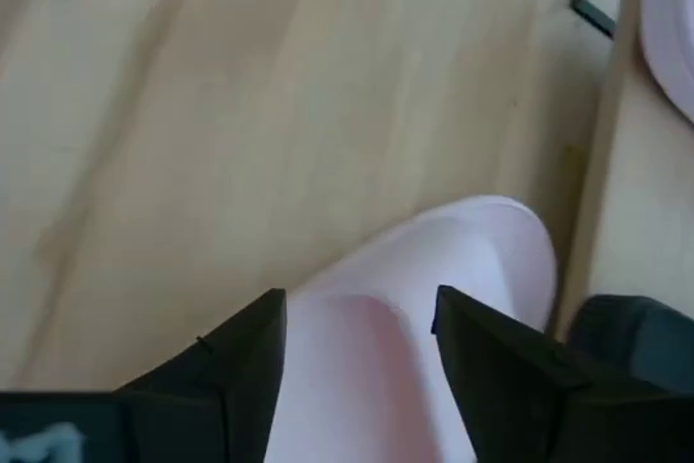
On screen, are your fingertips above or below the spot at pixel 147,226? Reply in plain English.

In the shot, the fingertips are below the spot at pixel 147,226.

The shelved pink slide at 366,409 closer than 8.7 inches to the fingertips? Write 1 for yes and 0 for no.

1

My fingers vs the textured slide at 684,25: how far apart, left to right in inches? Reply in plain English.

The lateral offset of the textured slide at 684,25 from the gripper fingertips is 6.4 inches to the right.

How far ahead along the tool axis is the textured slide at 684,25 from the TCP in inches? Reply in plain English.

The approach-axis offset between the TCP and the textured slide at 684,25 is 4.8 inches.

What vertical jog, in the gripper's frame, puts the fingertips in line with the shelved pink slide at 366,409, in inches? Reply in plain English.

The up/down offset of the shelved pink slide at 366,409 from the tool axis, in the gripper's frame, is 3.0 inches down.

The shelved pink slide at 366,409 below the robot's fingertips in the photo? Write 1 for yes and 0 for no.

1.

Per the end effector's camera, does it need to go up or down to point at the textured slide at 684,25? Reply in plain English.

As shown by the wrist cam, the gripper reaches the textured slide at 684,25 in aim by moving up.

